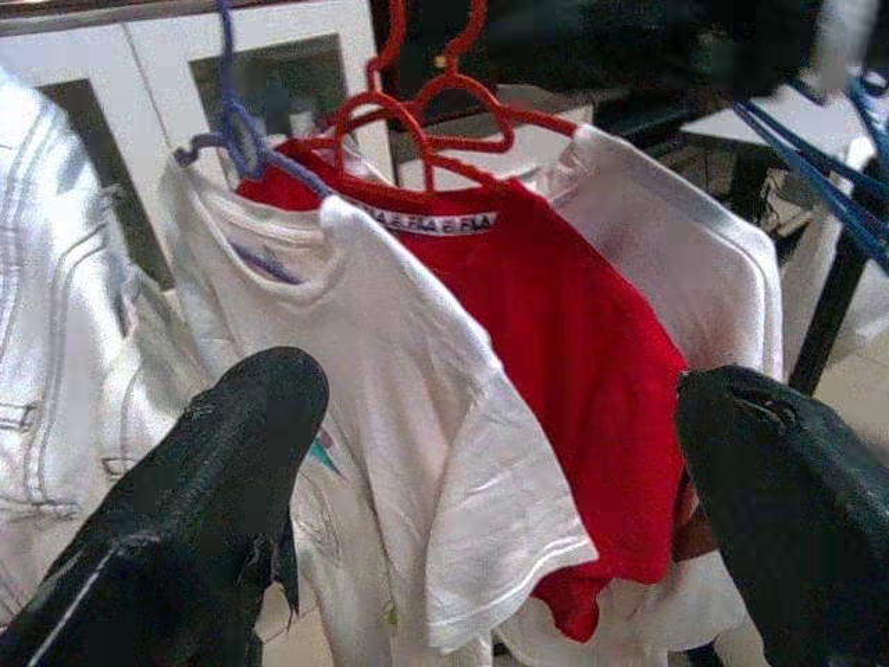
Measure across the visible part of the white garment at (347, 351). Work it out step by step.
Actual span ≈ 30.4 cm
Edge pixels: (239, 198), (522, 600)
Apparent span = sqrt((522 - 239)^2 + (600 - 198)^2) = 492 px
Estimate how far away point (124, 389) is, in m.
0.20
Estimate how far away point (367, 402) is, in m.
0.35
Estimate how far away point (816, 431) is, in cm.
7.1
